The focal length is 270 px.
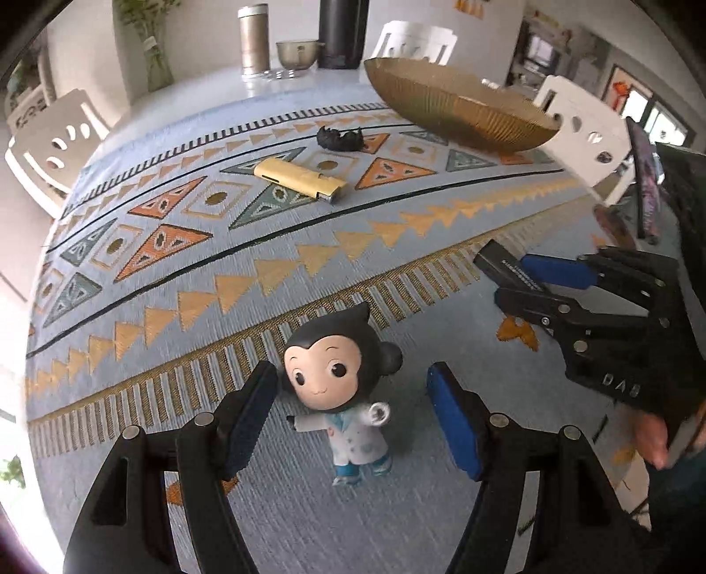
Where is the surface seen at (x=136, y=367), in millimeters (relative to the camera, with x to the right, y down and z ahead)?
(-120, 41, 114)

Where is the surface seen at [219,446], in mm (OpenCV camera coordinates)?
(-38, 44, 63)

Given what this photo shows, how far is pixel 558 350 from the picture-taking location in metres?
0.136

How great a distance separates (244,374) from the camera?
0.395 ft

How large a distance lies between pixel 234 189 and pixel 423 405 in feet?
0.668

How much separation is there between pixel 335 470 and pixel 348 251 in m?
0.122

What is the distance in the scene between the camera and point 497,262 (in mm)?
156

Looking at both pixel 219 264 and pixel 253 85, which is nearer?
pixel 219 264

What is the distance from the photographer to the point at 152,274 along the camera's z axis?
0.480 feet

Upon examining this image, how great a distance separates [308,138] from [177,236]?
0.165 metres

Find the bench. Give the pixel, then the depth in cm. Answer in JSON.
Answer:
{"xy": [274, 247], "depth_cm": 16.3}

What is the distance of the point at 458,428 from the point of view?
77 mm

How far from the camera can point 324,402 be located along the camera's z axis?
91 millimetres

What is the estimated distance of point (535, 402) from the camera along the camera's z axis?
0.390 ft

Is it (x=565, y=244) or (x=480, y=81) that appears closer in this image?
(x=565, y=244)

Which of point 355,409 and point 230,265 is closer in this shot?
point 355,409

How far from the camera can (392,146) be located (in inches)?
9.66

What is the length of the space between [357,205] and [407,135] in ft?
0.499

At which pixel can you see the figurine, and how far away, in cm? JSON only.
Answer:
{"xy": [342, 389], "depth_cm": 9.1}
